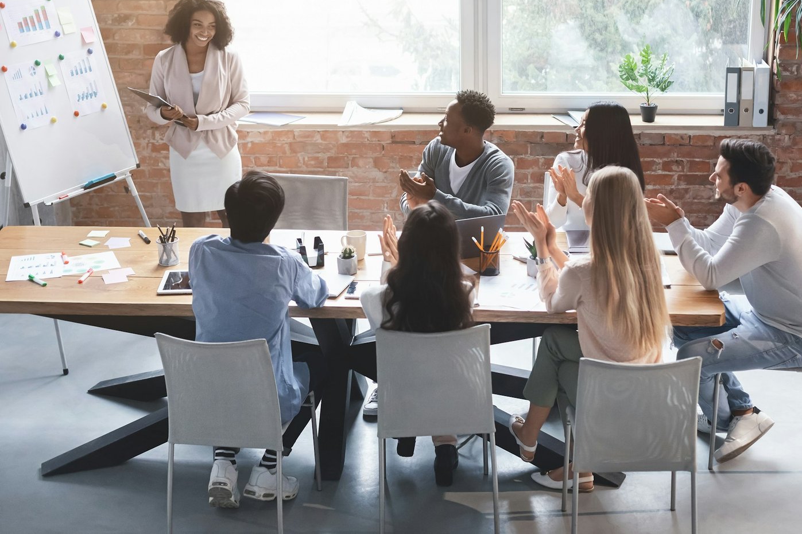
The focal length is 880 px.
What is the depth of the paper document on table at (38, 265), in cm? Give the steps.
Opposite edges: (8, 269), (63, 264)
Real size ~ 21.0 cm
Size in the image = sqrt((63 - 8)**2 + (269 - 264)**2) = 55 px
Depth = focal length * real size / size in the image = 880 * 21.0 / 55 = 336.0 cm
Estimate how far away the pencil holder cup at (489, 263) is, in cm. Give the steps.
Opposite edges: (489, 251), (489, 276)
Real size ~ 9.3 cm
Size in the image = 276 - 251 = 25 px
Depth = focal length * real size / size in the image = 880 * 9.3 / 25 = 327.4 cm
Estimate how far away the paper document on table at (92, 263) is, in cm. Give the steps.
Opposite edges: (63, 268), (117, 259)
Real size ~ 21.0 cm
Size in the image = sqrt((117 - 63)**2 + (268 - 259)**2) = 55 px
Depth = focal length * real size / size in the image = 880 * 21.0 / 55 = 336.0 cm
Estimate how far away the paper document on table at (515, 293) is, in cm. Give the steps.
Opposite edges: (478, 296), (540, 297)
Real size ~ 21.3 cm
Size in the image = sqrt((540 - 478)**2 + (297 - 296)**2) = 62 px
Depth = focal length * real size / size in the image = 880 * 21.3 / 62 = 302.3 cm
